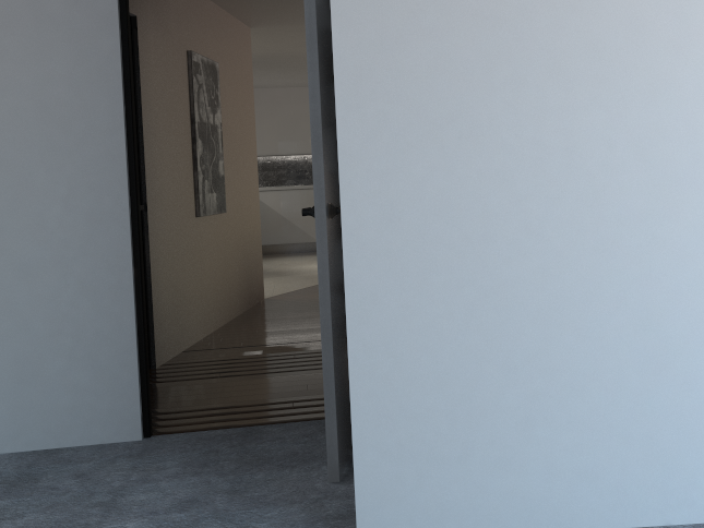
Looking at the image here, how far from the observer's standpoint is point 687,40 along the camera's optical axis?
268 cm

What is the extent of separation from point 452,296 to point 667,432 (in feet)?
2.49

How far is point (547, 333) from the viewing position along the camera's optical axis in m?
2.80

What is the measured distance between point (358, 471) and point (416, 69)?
119 centimetres

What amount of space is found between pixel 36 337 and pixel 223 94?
393cm

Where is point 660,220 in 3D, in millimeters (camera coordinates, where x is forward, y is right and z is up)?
(2736, 906, 123)

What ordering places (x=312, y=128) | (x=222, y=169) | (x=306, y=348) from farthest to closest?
(x=222, y=169) → (x=306, y=348) → (x=312, y=128)

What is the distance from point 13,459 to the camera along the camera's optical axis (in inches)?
166

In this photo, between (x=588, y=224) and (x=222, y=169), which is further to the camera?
(x=222, y=169)

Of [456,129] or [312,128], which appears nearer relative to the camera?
[456,129]

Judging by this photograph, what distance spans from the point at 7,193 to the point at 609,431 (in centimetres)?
272

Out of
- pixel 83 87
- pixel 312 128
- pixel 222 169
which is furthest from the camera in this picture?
pixel 222 169

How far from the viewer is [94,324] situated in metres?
4.31

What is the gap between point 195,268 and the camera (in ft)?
22.8

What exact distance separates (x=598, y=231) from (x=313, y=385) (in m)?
2.70

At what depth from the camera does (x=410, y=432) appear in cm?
287

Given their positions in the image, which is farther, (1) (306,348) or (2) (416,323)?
(1) (306,348)

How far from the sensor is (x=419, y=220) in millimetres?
2810

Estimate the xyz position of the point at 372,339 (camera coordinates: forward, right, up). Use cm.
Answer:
(286, 6, -22)

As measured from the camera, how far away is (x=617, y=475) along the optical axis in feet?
9.25

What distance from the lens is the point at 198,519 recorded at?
328cm

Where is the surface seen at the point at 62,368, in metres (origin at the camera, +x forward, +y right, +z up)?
(4.32, -1.19, -0.43)

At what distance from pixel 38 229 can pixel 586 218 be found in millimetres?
2483
